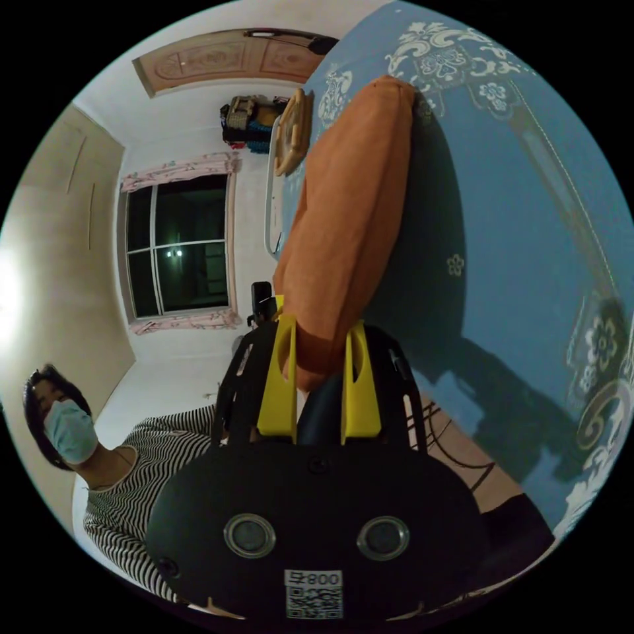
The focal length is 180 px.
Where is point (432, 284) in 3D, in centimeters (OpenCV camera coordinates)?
(13.0, -4.3, 18.4)

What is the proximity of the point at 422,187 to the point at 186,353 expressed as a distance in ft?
13.765

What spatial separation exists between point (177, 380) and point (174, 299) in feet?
5.444

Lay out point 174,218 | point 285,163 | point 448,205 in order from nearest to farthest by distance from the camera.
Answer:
point 448,205, point 285,163, point 174,218

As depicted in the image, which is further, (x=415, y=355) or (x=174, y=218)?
(x=174, y=218)

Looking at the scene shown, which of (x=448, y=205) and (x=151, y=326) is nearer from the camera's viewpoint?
(x=448, y=205)

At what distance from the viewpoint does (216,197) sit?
103.68 inches

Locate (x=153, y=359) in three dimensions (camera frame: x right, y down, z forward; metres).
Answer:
(-3.478, 0.777, 2.937)

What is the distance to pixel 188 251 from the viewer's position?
2888 millimetres

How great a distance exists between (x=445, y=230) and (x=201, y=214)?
12.858 ft

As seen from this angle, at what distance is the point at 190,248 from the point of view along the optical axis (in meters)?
2.877

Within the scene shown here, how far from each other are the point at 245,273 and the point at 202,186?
1910mm

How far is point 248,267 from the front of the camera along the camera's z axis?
3124 mm

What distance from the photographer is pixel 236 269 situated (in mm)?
3064

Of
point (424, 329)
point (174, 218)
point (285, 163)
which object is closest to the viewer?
point (424, 329)

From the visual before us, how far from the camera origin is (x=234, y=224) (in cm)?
275.3

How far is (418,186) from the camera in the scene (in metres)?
0.165

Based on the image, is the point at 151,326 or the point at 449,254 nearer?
the point at 449,254

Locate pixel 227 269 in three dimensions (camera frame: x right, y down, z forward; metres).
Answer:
(-1.680, -0.983, 3.115)

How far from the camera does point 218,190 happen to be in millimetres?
2577

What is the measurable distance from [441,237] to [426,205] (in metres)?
0.044

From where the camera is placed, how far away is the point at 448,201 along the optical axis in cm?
13.9

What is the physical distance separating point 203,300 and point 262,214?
2070 mm
